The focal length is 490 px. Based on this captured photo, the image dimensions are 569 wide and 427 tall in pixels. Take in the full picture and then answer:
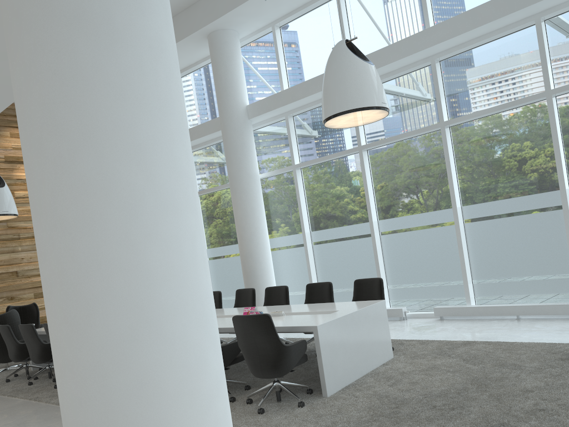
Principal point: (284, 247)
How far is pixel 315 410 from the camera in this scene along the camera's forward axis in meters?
4.64

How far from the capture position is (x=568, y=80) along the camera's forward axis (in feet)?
22.6

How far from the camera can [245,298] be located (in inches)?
327

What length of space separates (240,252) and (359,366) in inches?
204

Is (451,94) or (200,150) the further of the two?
(200,150)

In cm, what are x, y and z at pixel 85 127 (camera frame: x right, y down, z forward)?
(-70, -42, 172)

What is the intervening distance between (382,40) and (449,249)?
3.87m

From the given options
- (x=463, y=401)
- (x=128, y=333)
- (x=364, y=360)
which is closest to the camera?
(x=128, y=333)

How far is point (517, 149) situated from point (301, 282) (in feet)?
16.0

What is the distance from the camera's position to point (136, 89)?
5.89 ft

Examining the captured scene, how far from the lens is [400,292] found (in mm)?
8975

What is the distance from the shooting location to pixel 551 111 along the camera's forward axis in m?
6.91

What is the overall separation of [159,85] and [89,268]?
734mm

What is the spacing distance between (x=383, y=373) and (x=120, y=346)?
13.9ft

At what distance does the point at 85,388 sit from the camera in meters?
1.74

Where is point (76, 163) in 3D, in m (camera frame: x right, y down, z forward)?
(-0.73, -0.29, 1.72)

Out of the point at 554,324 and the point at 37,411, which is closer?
the point at 37,411

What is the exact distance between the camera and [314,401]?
4900 mm

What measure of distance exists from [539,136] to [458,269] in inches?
94.0

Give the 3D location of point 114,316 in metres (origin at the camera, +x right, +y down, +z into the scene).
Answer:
(-0.60, 0.24, 1.72)

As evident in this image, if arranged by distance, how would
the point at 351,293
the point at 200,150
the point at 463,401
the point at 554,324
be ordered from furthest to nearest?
the point at 200,150
the point at 351,293
the point at 554,324
the point at 463,401

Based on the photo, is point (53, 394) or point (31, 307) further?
point (31, 307)

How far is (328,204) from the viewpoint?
982 cm
